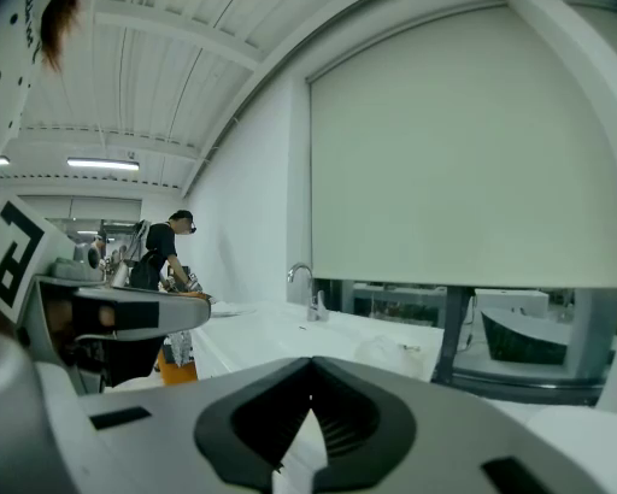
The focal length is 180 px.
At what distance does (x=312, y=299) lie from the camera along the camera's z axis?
75.0 cm

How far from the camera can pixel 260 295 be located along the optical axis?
117.5 centimetres

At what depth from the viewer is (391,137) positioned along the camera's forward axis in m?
0.778

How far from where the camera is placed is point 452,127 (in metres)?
0.573

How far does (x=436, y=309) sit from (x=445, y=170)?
0.921 m

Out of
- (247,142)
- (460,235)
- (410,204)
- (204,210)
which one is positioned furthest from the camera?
(204,210)

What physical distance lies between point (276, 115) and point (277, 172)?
1.753 feet

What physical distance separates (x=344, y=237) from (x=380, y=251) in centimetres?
21.7

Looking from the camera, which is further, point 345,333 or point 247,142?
point 247,142

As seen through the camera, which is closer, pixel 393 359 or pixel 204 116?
pixel 393 359

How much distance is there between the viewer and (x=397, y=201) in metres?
0.752

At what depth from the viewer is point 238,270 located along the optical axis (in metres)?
1.448

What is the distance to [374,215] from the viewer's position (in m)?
0.831

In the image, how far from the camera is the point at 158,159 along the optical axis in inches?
98.92

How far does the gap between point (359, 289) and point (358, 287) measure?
0.023 metres

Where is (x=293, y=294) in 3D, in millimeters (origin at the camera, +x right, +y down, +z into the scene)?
(-88, 275, 1021)

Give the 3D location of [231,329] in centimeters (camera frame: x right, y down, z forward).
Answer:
(-37.0, 38.9, 77.7)

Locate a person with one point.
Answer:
[163,257]
